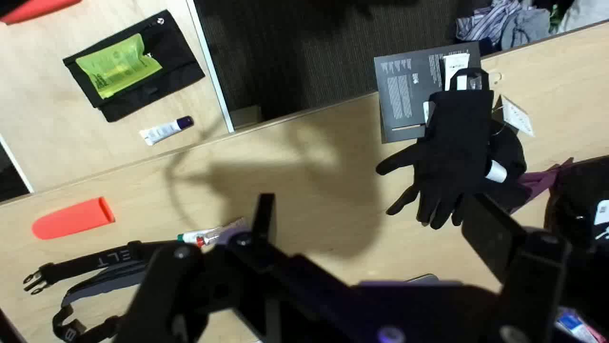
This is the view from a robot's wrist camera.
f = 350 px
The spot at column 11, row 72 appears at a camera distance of 20 inches.
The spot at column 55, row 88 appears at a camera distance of 21 inches.
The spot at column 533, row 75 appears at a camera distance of 22 inches.
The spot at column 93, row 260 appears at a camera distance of 21 inches.
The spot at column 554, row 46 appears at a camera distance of 21 inches.
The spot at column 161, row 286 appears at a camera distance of 4 inches.
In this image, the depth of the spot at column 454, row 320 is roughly 3 inches.
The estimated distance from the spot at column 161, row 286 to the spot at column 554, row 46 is 26 inches.
